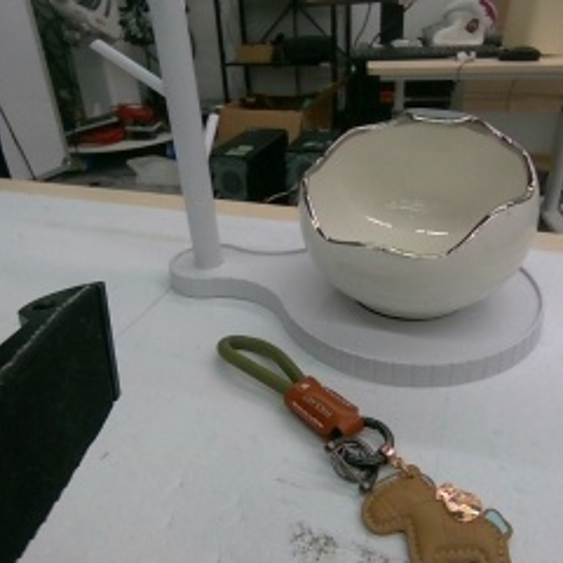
**Would you say the eggshell bowl is wider than 8 inches? Answer in JSON.**
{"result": false}

**What distance separates the keychain at (456, 531) from the eggshell bowl at (418, 191), in inches? Answer in JSON.**
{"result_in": 8.5}

